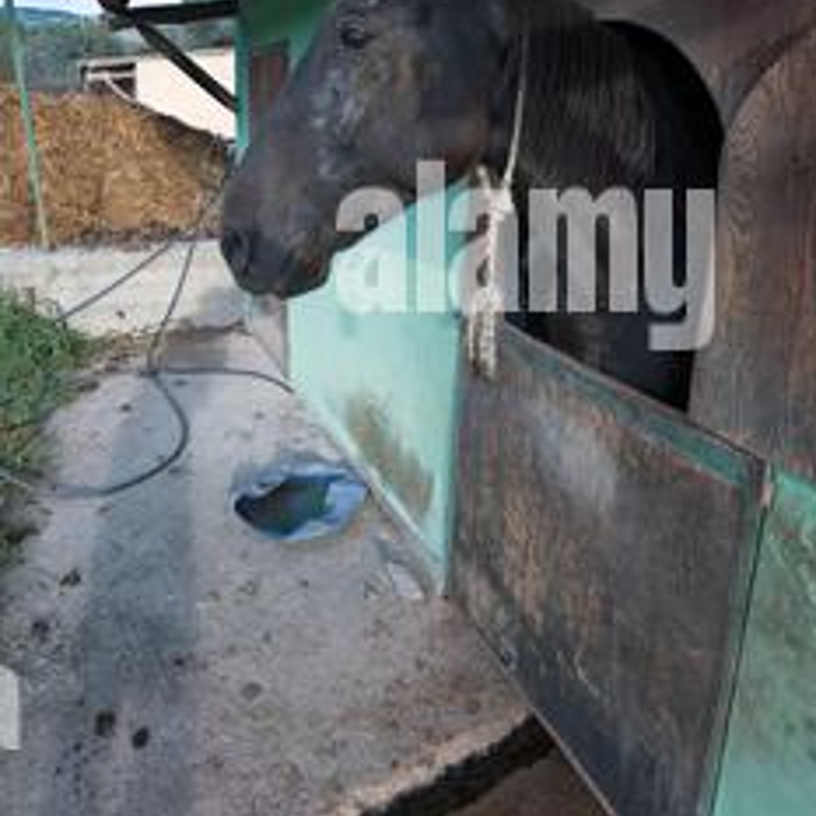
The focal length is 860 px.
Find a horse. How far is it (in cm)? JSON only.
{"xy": [474, 110], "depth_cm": 157.0}
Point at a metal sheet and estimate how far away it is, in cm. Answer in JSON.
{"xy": [607, 579], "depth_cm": 165.1}
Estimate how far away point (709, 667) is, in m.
1.44
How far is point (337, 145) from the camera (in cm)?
154.5
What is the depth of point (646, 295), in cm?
160.1
